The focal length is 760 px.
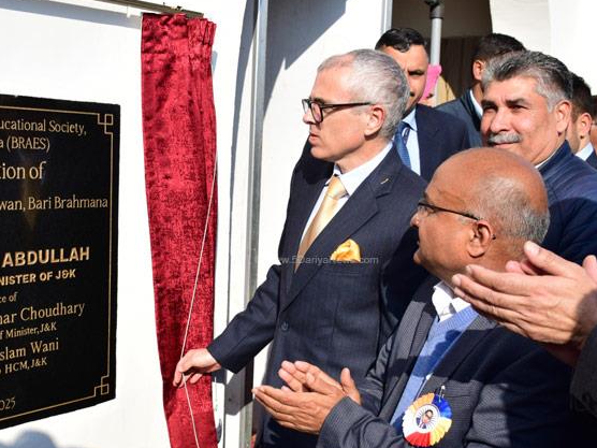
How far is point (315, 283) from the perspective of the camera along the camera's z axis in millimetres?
2472

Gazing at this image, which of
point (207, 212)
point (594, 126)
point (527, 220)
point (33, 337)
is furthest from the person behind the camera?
point (594, 126)

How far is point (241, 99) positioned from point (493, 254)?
184 centimetres

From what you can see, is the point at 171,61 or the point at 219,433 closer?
the point at 171,61

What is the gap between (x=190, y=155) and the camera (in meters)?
2.75

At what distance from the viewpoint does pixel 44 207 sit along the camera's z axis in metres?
2.38

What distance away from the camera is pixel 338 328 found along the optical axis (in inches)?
96.2

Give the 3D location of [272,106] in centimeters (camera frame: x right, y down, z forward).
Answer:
(-14, -63, 411)

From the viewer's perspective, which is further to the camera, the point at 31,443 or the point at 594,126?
the point at 594,126

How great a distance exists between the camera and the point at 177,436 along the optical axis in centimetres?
288

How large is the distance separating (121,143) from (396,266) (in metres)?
1.03

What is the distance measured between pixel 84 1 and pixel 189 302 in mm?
1123

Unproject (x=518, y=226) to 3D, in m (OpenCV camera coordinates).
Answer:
(0.48, 0.00, 1.65)

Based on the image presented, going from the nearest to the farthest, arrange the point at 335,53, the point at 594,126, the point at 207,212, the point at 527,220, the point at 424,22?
the point at 527,220 < the point at 207,212 < the point at 335,53 < the point at 594,126 < the point at 424,22

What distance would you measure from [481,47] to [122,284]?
231 centimetres

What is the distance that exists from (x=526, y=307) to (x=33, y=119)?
168 cm

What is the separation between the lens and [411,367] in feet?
6.18

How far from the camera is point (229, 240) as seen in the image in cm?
311

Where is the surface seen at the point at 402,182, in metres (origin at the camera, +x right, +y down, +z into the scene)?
(0.34, -0.14, 2.52)

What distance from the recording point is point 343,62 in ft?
8.31

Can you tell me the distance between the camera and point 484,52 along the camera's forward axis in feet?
12.8

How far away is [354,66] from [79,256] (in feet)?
3.63

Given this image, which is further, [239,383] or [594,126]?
[594,126]
